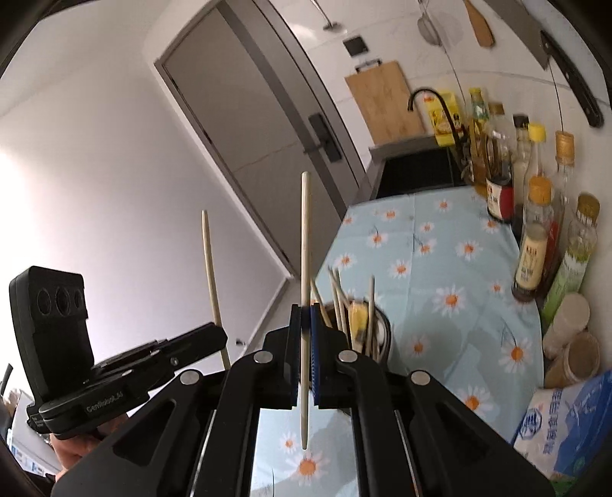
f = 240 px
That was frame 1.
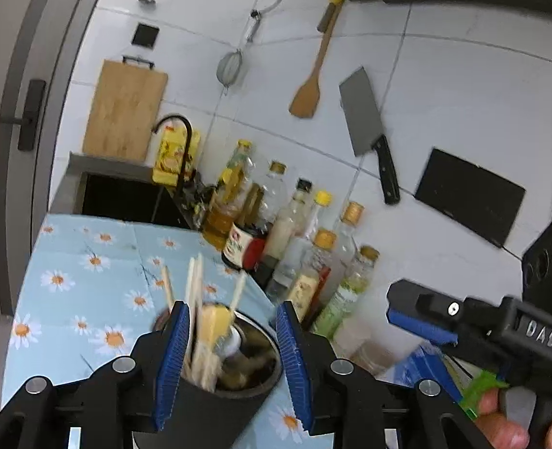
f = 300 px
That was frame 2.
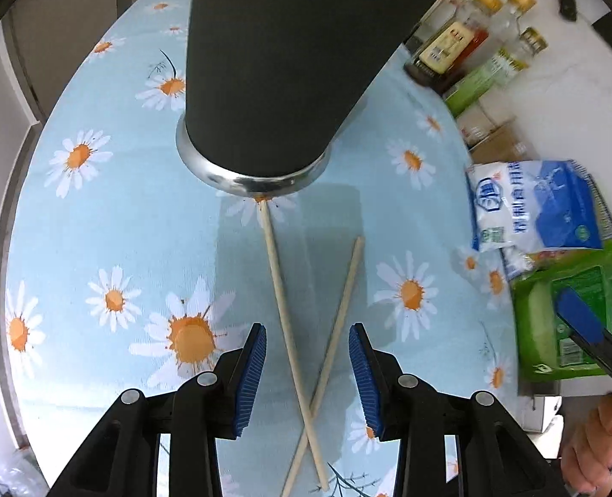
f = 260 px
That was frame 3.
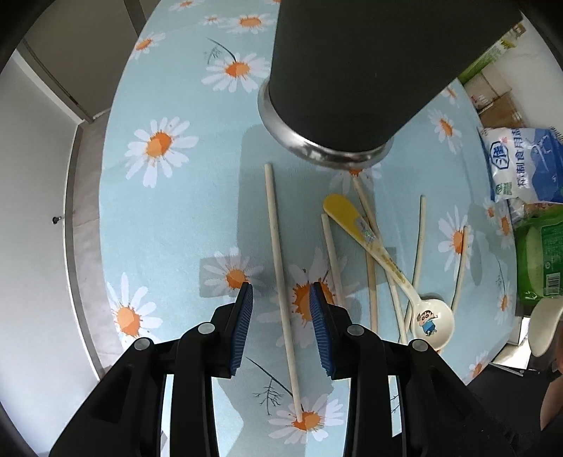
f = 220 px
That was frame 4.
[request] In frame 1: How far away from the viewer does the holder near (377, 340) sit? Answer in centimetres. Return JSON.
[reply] {"value_cm": 22.3}
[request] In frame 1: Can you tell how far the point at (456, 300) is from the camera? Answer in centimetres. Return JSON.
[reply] {"value_cm": 33.1}
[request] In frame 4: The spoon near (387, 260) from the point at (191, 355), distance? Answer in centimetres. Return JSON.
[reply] {"value_cm": 12.9}
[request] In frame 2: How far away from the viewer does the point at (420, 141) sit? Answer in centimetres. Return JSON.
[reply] {"value_cm": 44.7}
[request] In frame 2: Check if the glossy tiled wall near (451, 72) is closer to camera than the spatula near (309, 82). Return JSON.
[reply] {"value": true}
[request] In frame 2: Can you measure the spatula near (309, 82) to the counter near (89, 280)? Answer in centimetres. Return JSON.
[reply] {"value_cm": 64.9}
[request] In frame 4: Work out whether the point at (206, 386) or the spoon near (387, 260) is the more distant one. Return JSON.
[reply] {"value": "spoon near (387, 260)"}
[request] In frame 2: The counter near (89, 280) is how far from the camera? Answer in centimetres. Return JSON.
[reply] {"value_cm": 42.7}
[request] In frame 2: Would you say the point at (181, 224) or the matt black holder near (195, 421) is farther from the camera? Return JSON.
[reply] {"value": "point at (181, 224)"}
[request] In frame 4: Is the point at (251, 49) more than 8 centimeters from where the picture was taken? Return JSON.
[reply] {"value": true}
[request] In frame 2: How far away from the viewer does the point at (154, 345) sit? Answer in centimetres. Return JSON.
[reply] {"value_cm": 8.6}
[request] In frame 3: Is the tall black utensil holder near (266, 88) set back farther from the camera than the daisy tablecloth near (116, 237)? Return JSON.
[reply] {"value": false}
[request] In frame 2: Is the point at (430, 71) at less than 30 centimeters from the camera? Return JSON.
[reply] {"value": false}
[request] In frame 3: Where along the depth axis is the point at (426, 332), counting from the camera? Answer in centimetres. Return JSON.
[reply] {"value_cm": 18.2}
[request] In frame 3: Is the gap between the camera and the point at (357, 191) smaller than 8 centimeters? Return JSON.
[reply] {"value": false}
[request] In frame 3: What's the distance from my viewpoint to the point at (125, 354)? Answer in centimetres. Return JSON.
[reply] {"value_cm": 11.3}
